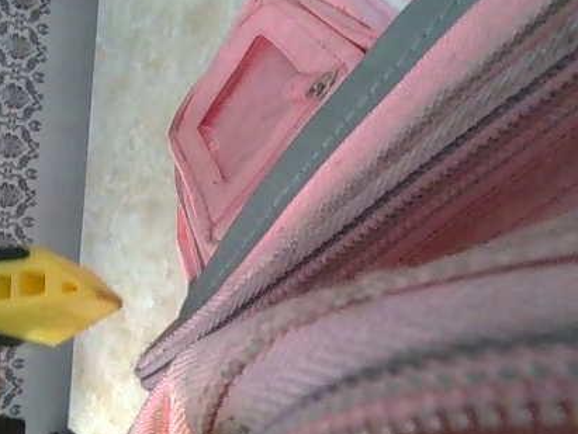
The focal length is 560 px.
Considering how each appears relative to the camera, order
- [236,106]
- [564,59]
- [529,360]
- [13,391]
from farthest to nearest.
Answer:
1. [13,391]
2. [236,106]
3. [564,59]
4. [529,360]

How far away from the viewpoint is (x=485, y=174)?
0.085m

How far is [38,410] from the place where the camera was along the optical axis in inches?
26.04

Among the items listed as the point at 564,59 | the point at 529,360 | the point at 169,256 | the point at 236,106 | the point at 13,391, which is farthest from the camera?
the point at 13,391

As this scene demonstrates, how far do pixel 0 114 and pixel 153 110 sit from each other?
0.771 feet

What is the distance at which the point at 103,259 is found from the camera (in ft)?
1.940

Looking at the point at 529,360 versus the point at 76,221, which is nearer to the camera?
the point at 529,360

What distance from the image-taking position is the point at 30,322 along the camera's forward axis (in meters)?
0.204

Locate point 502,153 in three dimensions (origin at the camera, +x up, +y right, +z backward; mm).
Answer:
(9, 31, -84)

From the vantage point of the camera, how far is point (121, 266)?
0.560m

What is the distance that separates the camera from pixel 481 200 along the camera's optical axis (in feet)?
0.287

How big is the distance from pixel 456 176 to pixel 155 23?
52.4 centimetres

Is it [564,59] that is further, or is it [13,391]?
[13,391]

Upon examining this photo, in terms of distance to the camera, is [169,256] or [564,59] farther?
[169,256]

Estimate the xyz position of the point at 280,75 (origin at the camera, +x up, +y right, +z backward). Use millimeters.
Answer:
(76, -5, -308)

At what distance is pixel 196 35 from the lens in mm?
495

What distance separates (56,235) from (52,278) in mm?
535

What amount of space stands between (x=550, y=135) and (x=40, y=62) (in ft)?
2.316

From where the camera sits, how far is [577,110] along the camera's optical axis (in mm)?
80

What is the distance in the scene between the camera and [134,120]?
565 mm

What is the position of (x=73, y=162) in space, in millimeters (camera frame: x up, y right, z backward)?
(71, -277, -700)

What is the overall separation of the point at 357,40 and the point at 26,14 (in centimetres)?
54.9
